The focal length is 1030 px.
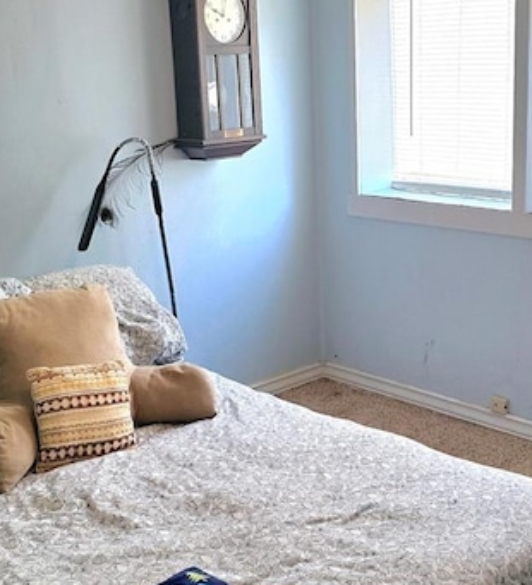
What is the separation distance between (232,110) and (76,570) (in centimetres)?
218

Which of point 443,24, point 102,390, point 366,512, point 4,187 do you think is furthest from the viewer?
point 443,24

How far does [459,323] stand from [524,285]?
14.4 inches

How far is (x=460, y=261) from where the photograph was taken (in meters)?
4.03

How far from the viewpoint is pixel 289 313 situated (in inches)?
177

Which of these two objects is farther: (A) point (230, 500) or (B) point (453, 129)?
(B) point (453, 129)

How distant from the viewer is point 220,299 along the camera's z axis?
4211 millimetres

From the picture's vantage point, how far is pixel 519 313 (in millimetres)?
3854

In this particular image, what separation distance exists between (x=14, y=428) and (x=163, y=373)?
19.5 inches

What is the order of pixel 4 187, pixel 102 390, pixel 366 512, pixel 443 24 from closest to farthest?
pixel 366 512
pixel 102 390
pixel 4 187
pixel 443 24

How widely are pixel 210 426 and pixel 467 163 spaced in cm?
180

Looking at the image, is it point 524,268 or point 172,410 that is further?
point 524,268

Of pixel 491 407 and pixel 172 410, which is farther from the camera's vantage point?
pixel 491 407

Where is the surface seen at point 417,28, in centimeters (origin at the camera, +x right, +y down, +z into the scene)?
(61, -106, 420)

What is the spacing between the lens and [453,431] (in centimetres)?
401

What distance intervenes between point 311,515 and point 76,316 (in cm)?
95

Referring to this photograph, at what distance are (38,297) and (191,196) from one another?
1237 mm

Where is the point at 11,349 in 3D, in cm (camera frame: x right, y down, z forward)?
(-66, 15, 275)

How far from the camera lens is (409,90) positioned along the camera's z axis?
14.1ft

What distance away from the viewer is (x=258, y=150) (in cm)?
423

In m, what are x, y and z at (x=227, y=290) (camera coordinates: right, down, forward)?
(-0.15, 0.00, 4.23)

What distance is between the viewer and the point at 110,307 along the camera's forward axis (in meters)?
2.99

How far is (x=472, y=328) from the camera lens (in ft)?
13.3
